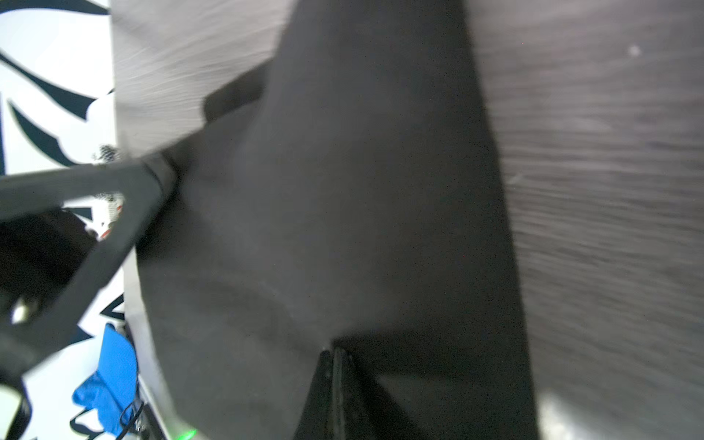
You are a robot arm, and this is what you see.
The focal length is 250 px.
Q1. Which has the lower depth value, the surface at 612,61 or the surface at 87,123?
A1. The surface at 612,61.

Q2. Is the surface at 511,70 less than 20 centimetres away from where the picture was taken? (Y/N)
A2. Y.

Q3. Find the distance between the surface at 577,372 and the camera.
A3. 7.8 centimetres.

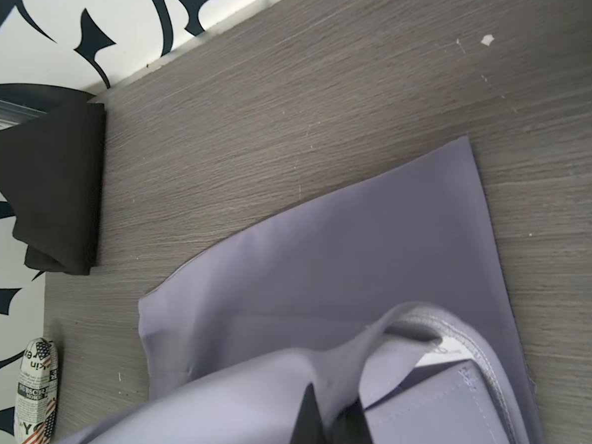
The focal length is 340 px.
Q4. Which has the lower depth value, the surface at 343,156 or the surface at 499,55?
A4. The surface at 499,55.

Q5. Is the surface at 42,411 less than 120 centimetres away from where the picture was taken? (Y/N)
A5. Y.

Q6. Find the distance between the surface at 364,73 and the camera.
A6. 27.0 centimetres.

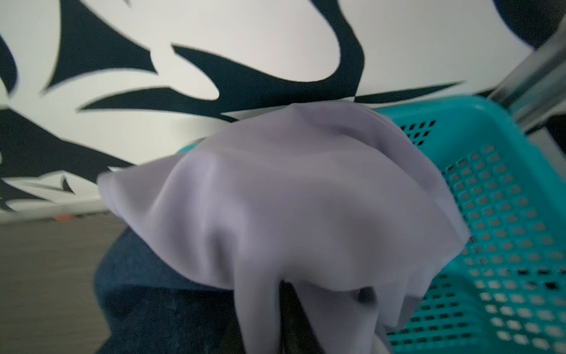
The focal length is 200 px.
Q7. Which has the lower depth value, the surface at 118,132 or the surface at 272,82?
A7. The surface at 272,82.

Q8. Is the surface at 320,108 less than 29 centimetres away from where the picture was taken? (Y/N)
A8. Y.

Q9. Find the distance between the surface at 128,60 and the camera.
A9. 15.9 centimetres.

